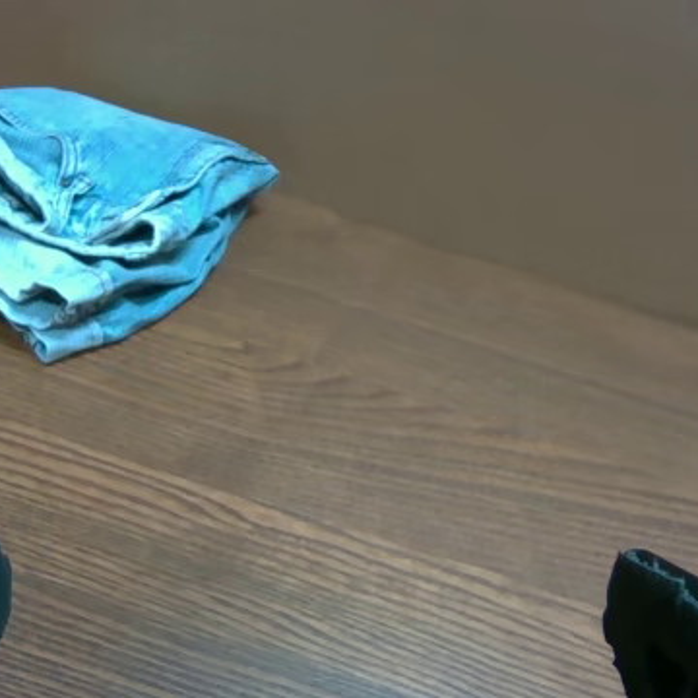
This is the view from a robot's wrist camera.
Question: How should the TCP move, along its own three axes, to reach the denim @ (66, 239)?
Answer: Left by 14.8 centimetres, down by 3.4 centimetres, forward by 29.7 centimetres

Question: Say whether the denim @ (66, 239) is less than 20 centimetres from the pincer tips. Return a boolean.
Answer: False

